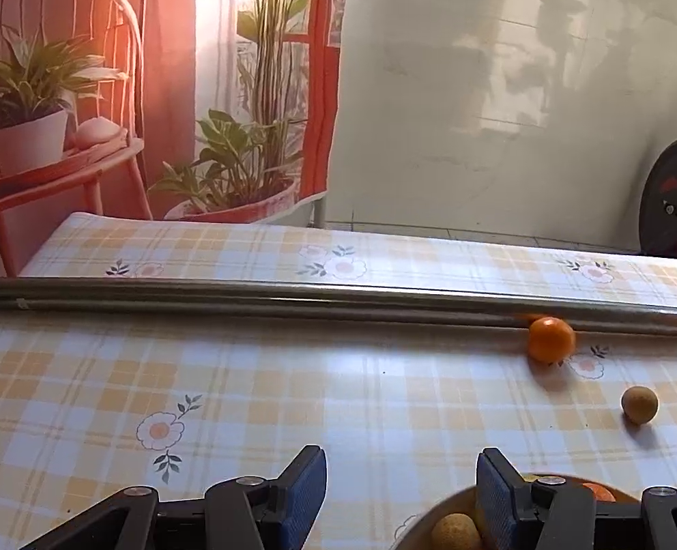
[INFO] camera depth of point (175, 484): 270 millimeters
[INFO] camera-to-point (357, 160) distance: 1483 millimeters
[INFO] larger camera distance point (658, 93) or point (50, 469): point (658, 93)
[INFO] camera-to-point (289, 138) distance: 1141 millimeters
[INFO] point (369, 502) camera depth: 269 millimeters
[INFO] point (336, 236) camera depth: 532 millimeters
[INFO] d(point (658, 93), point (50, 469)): 1730 millimeters
